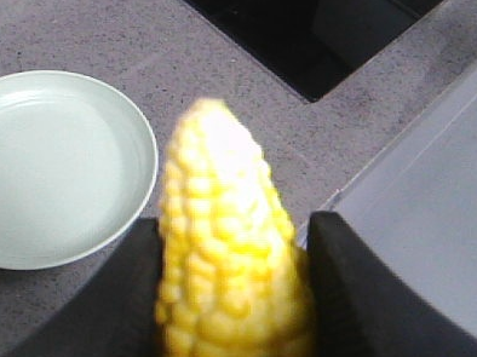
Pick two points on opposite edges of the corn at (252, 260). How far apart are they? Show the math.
Physical size ≈ 2.3 cm
Endpoints: (164, 260), (305, 260)
Size in the image = 305 - 164 = 141 px
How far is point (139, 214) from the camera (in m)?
0.51
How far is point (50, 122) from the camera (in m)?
0.56
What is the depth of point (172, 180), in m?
0.10
